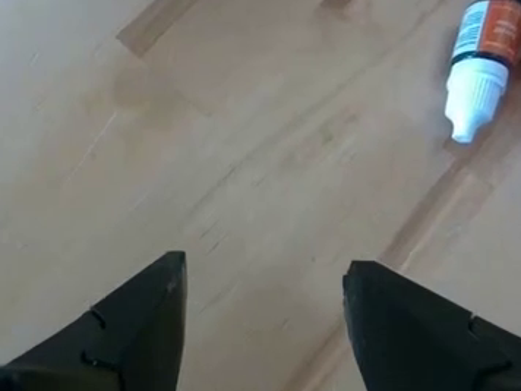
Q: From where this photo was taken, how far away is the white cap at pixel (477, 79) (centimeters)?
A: 15.0
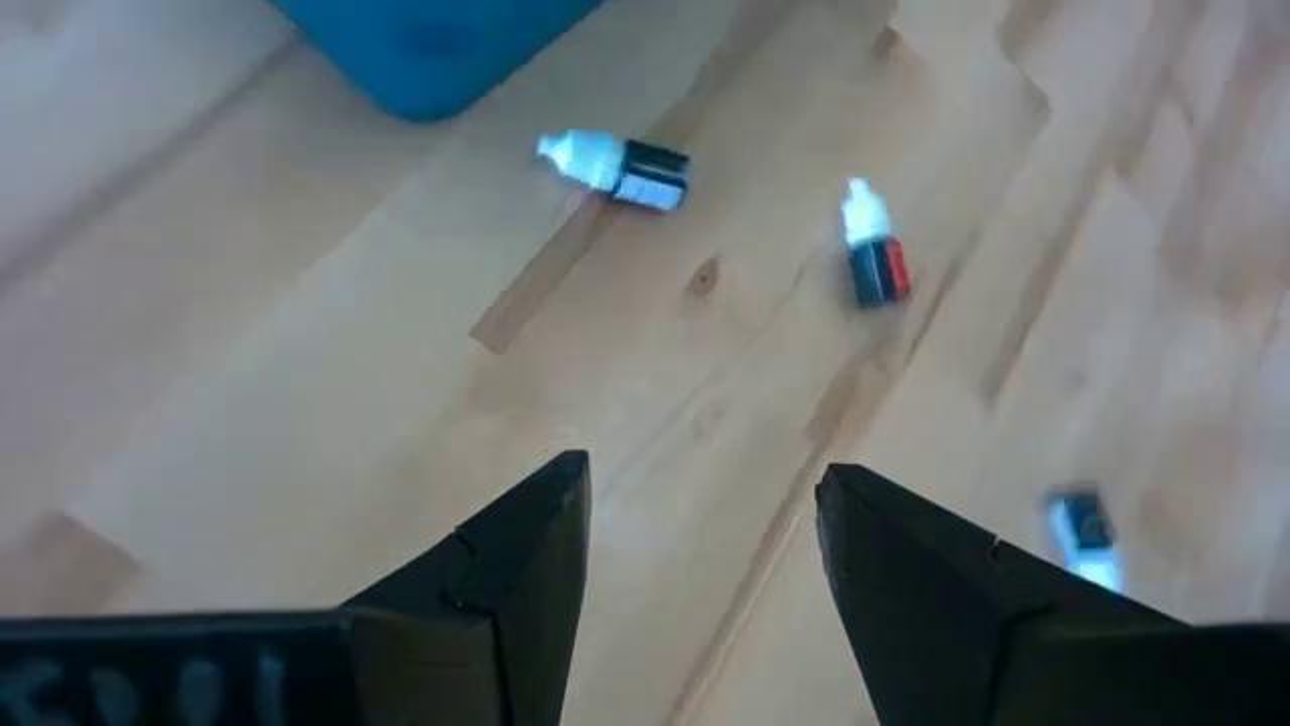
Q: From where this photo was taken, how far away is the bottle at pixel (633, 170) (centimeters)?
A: 20.6
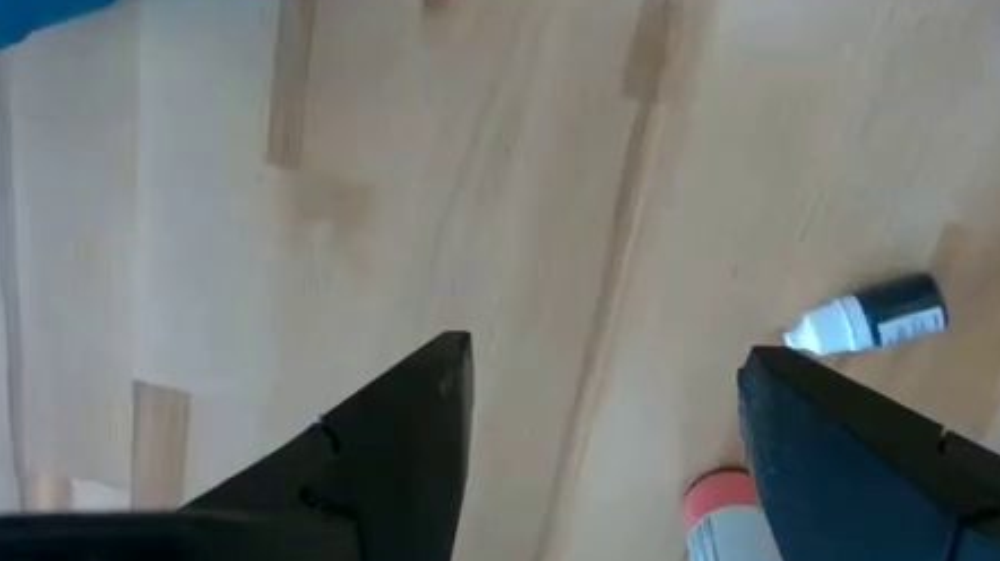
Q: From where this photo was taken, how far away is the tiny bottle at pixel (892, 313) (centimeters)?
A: 22.5
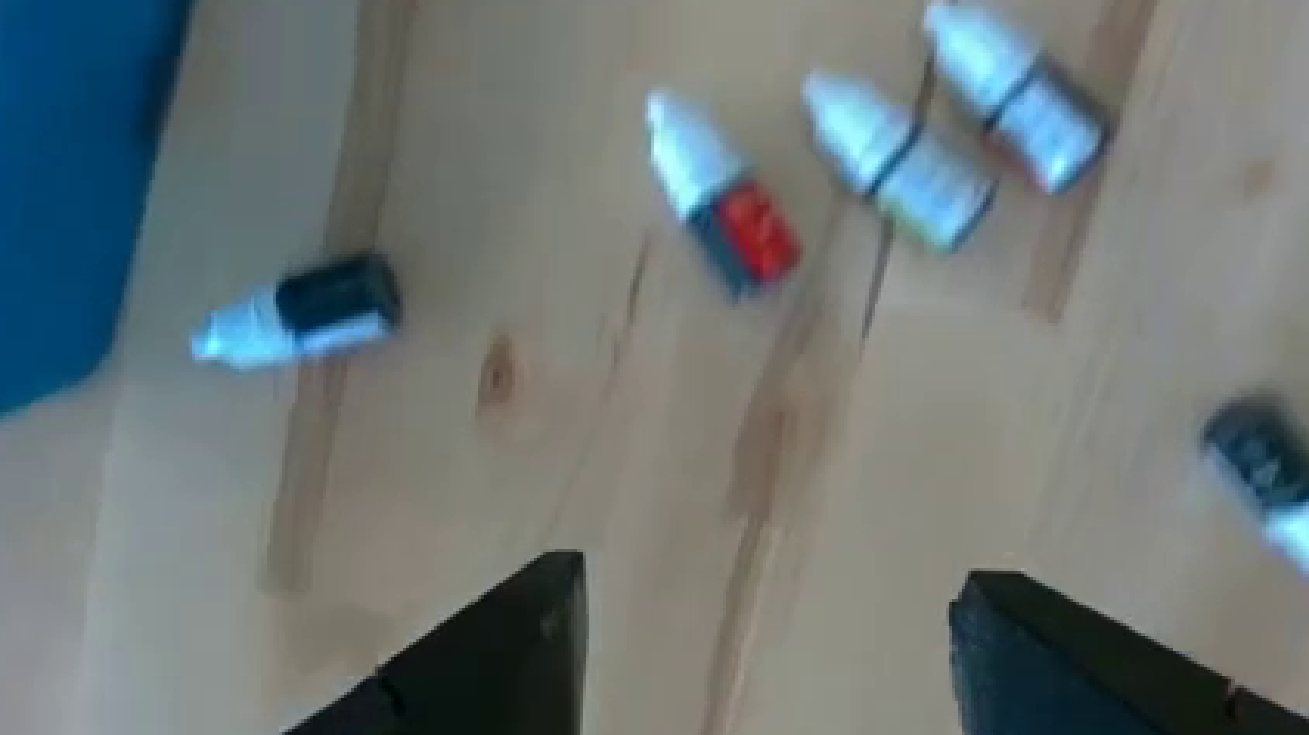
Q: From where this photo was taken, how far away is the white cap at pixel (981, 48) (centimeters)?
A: 21.4
